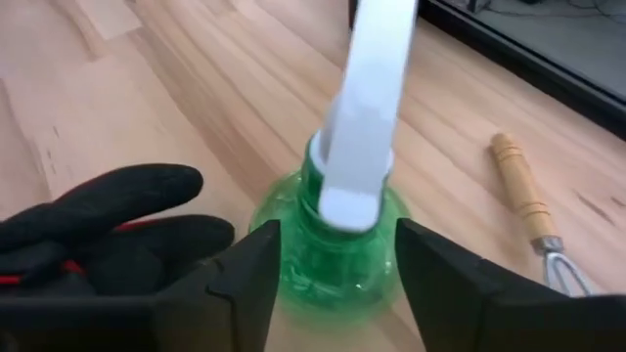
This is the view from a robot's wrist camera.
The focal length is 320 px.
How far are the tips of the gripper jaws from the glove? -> about 5.6 in
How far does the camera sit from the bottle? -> about 2.9 in
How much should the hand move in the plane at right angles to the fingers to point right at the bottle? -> left by 0.2 in, up by 0.9 in
